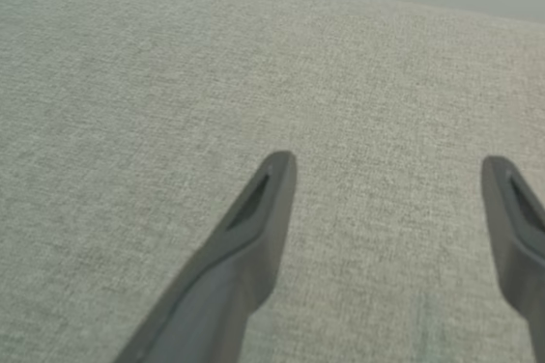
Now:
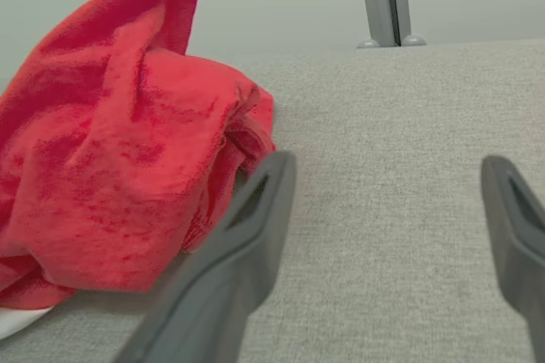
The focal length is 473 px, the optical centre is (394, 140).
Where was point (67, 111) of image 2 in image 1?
out of view
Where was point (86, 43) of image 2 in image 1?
out of view
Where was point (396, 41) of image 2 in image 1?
out of view
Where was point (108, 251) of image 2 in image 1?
out of view
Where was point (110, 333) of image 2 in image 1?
out of view
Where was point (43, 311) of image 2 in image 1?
out of view
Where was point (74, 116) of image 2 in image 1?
out of view
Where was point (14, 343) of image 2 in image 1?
out of view
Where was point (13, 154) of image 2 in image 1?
out of view
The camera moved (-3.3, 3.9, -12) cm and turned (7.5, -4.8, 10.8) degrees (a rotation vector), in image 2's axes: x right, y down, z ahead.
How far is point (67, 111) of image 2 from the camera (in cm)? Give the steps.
Same point in image 1: out of view, so can't triangulate
Depth ≈ 19.8 cm
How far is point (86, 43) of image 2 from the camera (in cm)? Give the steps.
Same point in image 1: out of view, so can't triangulate
Depth ≈ 21.0 cm
